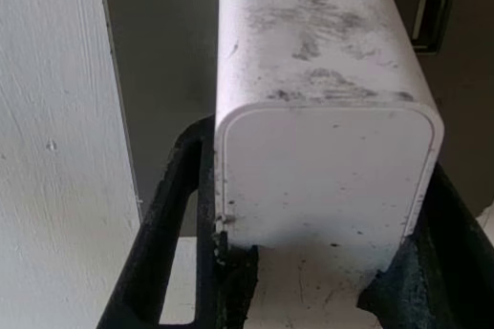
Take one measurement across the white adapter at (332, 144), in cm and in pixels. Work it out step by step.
Real size ≈ 3.0 cm
Opposite edges: (215, 144), (440, 144)
Size in the image = 440 - 215 = 225 px
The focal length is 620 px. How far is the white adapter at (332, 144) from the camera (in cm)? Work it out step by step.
Depth = focal length · real size / size in the image = 620 · 3.0 / 225 = 8.3 cm
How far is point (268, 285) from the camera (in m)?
0.105
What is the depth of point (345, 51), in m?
0.087
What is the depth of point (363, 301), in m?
0.107
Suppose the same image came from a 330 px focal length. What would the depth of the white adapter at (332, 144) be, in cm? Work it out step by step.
Depth = focal length · real size / size in the image = 330 · 3.0 / 225 = 4.4 cm
